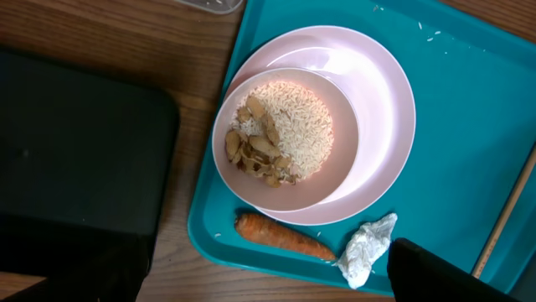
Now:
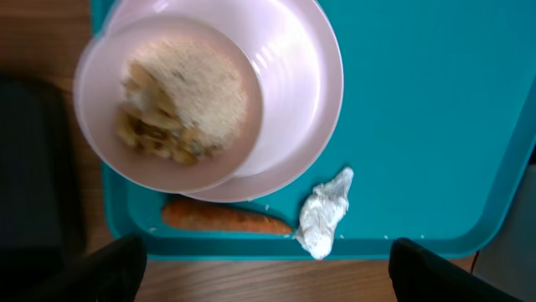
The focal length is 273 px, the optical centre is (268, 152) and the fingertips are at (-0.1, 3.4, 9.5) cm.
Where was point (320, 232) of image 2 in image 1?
[362, 264]
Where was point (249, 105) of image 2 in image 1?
[333, 147]
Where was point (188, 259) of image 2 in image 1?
[240, 267]
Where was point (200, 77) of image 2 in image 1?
[301, 117]
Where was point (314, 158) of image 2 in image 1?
[374, 201]
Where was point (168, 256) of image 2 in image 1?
[224, 261]
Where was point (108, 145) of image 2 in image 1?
[221, 160]
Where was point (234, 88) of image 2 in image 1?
[325, 131]
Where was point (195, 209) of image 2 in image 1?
[265, 225]
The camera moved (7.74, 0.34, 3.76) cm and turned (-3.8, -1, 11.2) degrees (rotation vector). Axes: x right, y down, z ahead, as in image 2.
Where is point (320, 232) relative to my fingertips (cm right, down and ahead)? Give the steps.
Same point in image 1: (362, 264)
Lens distortion: small
With the camera's turn undone = (362, 264) rotated by (3.8, 1, -11.2) degrees = (383, 224)
Shift in x = 383 - 320 = 63 px
Pixels from centre = 383 - 268 = 115 px
Depth = (focal length × move right - pixels from centre × move ahead) / shift = (273 × 7.74 - 115 × 3.76) / 63 = (2113.02 - 432.4) / 63 = 1680.62 / 63 = 26.7 cm
Right of the camera = (x - centre x) × depth / focal length = (320 - 268) × 26.7 / 273 = 5.1 cm
Down from the camera = (y - centre y) × depth / focal length = (232 - 152) × 26.7 / 273 = 7.8 cm
From the fingertips = (right, down, depth) - fingertips = (5.1, 7.8, 26.7) - (-0.1, 3.4, 9.5) = (5.2, 4.4, 17.2) cm
Would closing now pinch that exact spot? no
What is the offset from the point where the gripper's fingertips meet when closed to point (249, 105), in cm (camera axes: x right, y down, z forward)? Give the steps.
Same point in image 1: (333, 147)
Lens distortion: small
With the camera's turn undone = (333, 147) rotated by (3.8, 1, -11.2) degrees = (334, 116)
Shift in x = 334 - 249 = 85 px
Pixels from centre = 334 - 268 = 66 px
Depth = (focal length × move right - pixels from centre × move ahead) / shift = (273 × 7.74 - 66 × 3.76) / 85 = (2113.02 - 248.16) / 85 = 1864.86 / 85 = 21.9 cm
Right of the camera = (x - centre x) × depth / focal length = (249 - 268) × 21.9 / 273 = -1.5 cm
Down from the camera = (y - centre y) × depth / focal length = (105 - 152) × 21.9 / 273 = -3.8 cm
From the fingertips = (right, down, depth) - fingertips = (-1.5, -3.8, 21.9) - (-0.1, 3.4, 9.5) = (-1.4, -7.2, 12.4) cm
Would closing now pinch that exact spot? no
